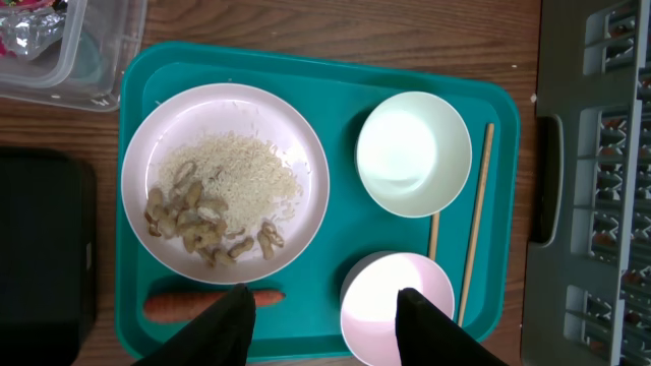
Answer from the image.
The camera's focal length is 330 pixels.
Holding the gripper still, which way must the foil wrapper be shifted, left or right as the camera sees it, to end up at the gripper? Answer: Right.
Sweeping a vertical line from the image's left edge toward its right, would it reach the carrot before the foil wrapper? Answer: No.
